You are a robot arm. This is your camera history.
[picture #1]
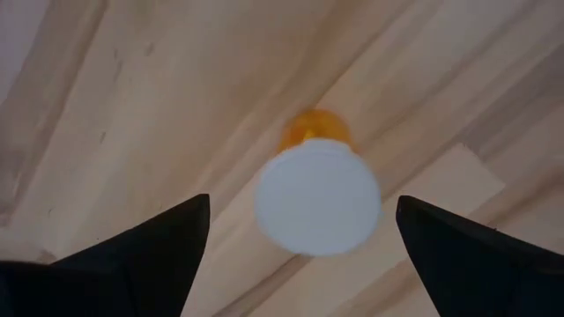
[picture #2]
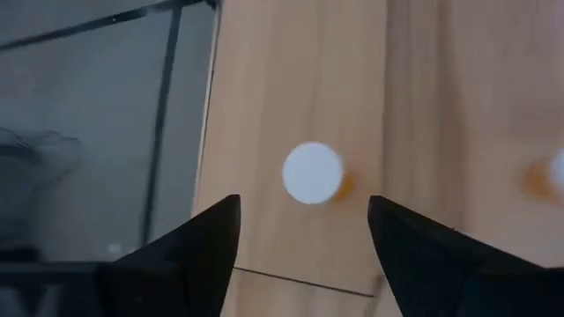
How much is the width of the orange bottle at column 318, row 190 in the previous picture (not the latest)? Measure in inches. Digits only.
1.7

